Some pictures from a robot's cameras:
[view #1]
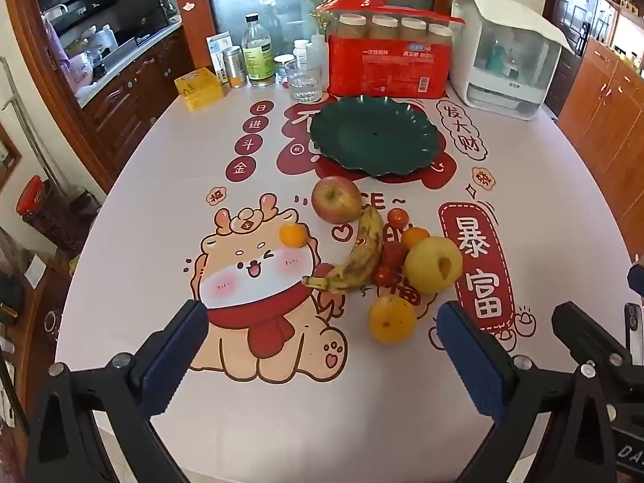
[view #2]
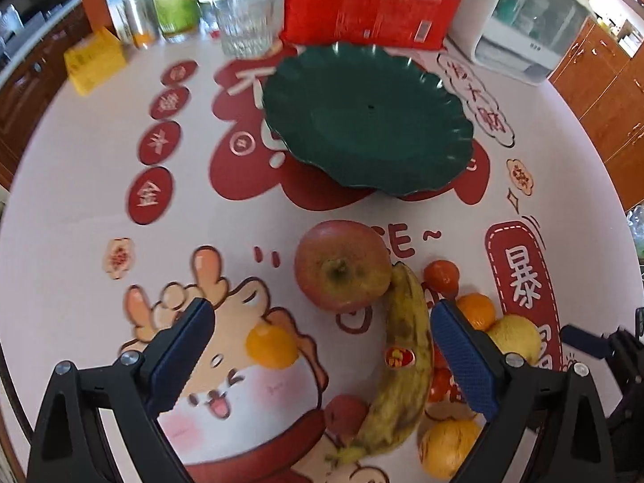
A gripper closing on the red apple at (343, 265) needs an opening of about 6.2 cm.
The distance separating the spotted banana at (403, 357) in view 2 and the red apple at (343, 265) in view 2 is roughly 7.5 cm.
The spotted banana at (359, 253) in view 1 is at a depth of 30.6 cm.
